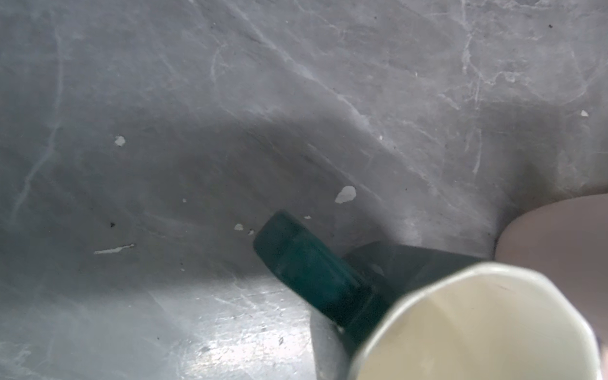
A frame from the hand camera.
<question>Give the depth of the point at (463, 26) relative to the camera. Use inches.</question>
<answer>7.8</answer>
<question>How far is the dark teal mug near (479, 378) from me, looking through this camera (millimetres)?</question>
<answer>122</answer>
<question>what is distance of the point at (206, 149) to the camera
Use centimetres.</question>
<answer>18.5</answer>
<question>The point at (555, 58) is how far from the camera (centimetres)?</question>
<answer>20.5</answer>
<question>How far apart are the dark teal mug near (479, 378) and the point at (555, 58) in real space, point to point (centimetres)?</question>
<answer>20.0</answer>
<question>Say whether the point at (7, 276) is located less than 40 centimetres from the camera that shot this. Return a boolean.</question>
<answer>True</answer>
